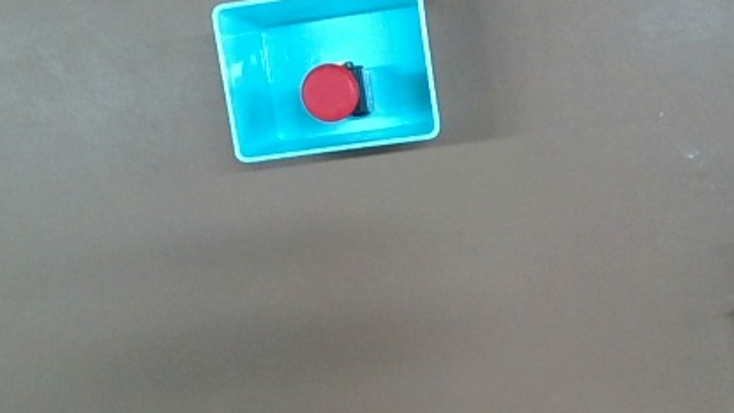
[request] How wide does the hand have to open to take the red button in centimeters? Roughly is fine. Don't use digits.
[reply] four centimetres
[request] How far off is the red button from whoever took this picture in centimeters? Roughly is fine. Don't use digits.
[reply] forty-five centimetres
